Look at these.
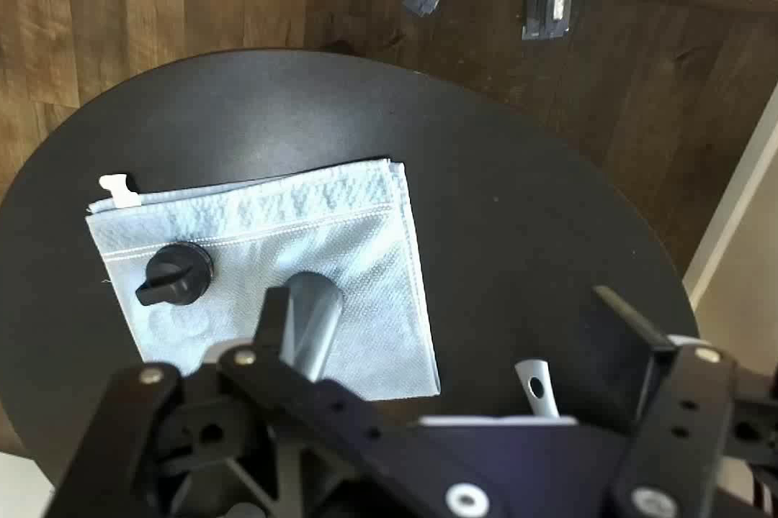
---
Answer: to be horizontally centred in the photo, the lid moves right.
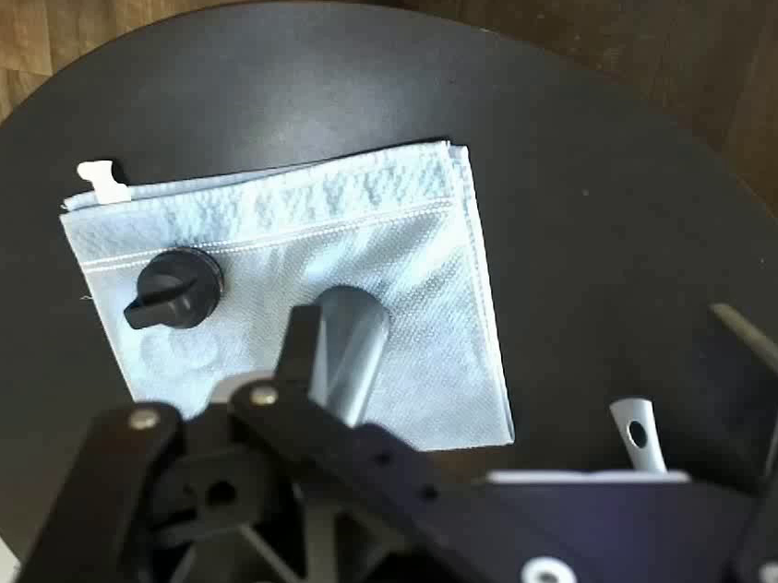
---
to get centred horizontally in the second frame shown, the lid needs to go right.
